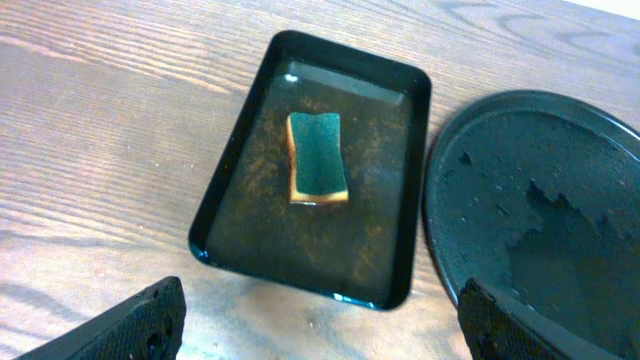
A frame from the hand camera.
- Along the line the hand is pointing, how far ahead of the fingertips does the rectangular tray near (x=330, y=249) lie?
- 6.9 in
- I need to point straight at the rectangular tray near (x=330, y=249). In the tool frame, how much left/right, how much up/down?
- 0.3 in to the right, 4.8 in down
